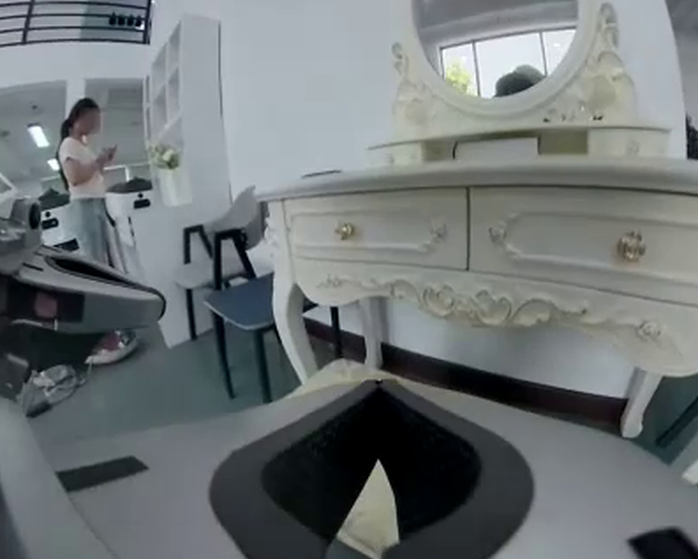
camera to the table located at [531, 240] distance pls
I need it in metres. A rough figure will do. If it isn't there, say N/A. 0.25m
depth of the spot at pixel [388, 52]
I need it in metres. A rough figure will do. 0.59m
